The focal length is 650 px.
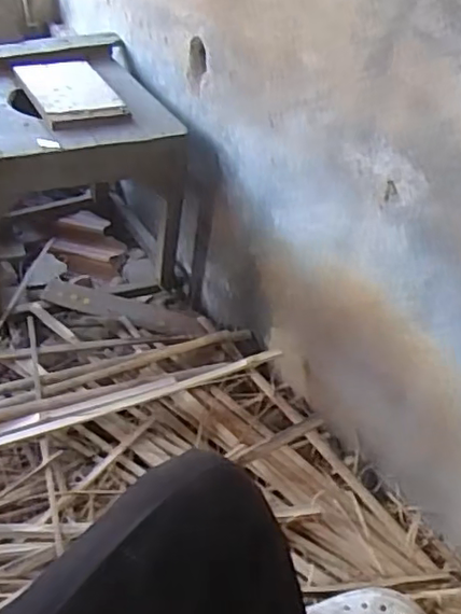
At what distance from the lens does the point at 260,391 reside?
122.0 centimetres

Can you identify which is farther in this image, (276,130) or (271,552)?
(276,130)

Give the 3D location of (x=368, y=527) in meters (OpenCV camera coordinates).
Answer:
(0.212, 0.338, 1.018)

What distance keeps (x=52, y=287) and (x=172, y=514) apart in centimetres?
77.6

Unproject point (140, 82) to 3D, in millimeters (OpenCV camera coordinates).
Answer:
(-196, -487, 1396)

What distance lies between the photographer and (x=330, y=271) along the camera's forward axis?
1079 mm

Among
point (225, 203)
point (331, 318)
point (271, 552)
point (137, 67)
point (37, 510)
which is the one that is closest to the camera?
point (271, 552)

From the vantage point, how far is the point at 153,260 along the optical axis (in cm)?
152.4

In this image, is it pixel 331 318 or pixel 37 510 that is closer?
pixel 37 510

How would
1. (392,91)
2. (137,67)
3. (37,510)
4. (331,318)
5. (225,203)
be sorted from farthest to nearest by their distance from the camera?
(137,67) → (225,203) → (331,318) → (37,510) → (392,91)

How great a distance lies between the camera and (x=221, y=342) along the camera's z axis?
4.223ft

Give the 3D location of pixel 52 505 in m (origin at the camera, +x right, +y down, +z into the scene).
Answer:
(-0.278, 0.310, 1.004)

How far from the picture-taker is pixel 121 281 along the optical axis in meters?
1.470

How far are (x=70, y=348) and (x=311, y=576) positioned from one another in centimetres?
60.2

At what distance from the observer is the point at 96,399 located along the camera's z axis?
1.117 m

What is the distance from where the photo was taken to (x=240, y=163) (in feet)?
3.935

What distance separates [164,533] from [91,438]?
0.391 m

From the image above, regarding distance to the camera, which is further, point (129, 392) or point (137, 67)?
point (137, 67)

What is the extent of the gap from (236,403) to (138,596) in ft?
1.597

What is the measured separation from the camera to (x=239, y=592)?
75.8 cm

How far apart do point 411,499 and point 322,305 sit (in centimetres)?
34.0

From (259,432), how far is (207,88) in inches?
25.28

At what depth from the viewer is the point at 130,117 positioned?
4.028 ft
